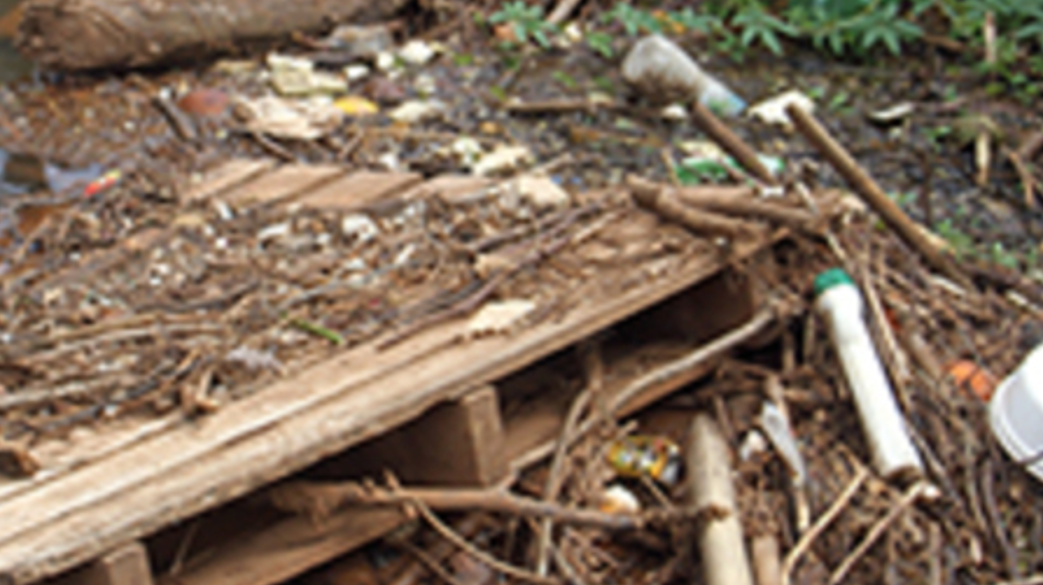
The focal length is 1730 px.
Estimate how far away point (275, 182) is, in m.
4.344
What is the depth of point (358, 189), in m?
4.215
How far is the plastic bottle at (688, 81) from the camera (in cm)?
484.4
